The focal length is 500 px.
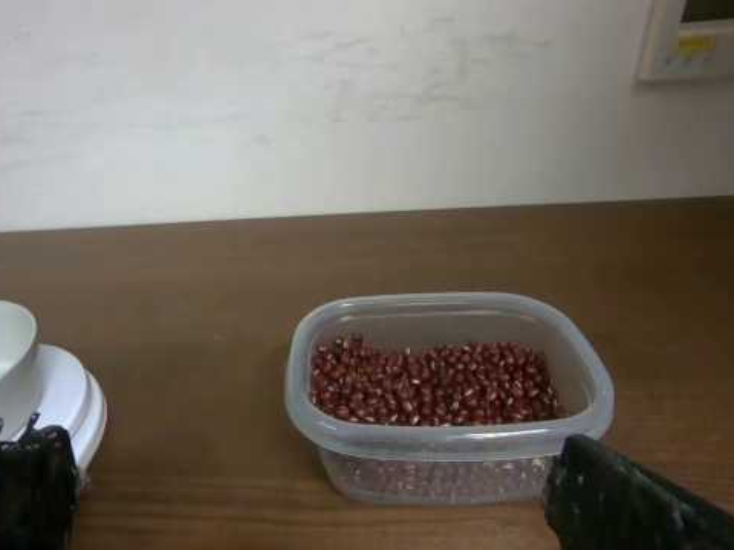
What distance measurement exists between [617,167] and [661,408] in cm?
37.2

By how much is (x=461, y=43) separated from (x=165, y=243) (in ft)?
1.314

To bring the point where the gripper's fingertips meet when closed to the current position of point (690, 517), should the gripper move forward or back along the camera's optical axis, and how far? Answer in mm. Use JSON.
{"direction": "back", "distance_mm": 27}

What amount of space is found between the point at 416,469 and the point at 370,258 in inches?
11.90

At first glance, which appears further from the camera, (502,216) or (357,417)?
(502,216)

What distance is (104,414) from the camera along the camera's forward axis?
0.313m

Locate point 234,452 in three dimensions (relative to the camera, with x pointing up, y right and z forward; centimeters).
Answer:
(-11.2, -8.3, 30.4)

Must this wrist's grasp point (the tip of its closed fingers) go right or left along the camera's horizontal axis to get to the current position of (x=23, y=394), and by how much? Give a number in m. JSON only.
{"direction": "left", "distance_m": 0.183}

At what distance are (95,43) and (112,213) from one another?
0.202 m

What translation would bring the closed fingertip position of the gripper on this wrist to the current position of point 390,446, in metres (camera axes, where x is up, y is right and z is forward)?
(-0.042, 0.019, 0.129)

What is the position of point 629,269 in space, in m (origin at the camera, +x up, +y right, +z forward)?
(0.005, 0.248, 0.497)

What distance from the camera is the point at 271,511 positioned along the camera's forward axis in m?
0.270

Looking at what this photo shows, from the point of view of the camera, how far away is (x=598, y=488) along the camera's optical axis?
85 millimetres

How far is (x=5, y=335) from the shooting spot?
0.302 meters

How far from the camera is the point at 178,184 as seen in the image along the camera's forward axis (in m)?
0.598

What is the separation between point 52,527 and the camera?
83 millimetres

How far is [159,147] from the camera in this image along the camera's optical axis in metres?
0.574

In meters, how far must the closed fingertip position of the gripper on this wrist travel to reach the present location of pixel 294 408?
0.151

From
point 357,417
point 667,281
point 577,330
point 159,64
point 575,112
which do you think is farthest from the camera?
point 575,112

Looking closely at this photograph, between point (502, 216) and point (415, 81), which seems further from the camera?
point (502, 216)

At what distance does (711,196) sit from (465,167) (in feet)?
1.013

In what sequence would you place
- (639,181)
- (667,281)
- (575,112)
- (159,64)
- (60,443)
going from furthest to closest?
(639,181) → (575,112) → (159,64) → (667,281) → (60,443)

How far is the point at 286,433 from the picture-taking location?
0.319 m

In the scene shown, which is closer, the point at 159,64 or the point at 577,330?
the point at 577,330

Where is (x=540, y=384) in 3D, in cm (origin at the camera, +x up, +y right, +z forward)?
(-6.3, 9.8, 29.4)

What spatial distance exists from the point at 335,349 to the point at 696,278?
14.52 inches

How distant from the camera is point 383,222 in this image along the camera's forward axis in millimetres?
607
